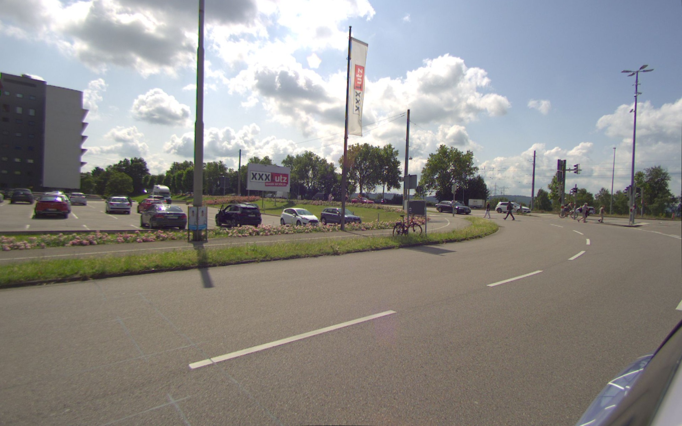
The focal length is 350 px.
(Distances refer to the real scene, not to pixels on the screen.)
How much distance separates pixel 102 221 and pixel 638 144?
46.6 m

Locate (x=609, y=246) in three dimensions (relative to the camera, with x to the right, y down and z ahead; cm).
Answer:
(1128, 148, 1455)

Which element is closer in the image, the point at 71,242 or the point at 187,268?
the point at 187,268

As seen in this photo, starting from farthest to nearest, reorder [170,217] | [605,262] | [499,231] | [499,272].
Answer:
1. [499,231]
2. [170,217]
3. [605,262]
4. [499,272]

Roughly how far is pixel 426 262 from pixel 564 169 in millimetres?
38340

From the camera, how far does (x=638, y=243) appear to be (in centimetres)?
1572

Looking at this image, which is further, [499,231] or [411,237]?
[499,231]

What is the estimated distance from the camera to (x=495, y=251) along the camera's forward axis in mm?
12627

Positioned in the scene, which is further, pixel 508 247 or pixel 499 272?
pixel 508 247

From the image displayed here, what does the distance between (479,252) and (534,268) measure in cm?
307

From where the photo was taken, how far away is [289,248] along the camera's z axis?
1128 centimetres

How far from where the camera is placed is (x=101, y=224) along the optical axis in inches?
852

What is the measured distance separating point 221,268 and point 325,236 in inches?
285

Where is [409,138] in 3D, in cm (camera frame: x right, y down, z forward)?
(890, -820, 4278)

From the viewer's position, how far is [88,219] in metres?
25.2

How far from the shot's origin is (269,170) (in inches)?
2331

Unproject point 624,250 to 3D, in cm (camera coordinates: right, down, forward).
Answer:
(1067, 149, 1304)

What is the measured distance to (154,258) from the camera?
28.6ft

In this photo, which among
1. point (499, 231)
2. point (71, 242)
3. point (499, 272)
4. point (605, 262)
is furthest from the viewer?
point (499, 231)

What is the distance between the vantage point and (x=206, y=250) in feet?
33.4

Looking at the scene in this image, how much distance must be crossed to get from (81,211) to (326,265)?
106 ft

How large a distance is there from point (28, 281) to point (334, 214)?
25103mm

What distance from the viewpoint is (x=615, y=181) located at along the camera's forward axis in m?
63.6
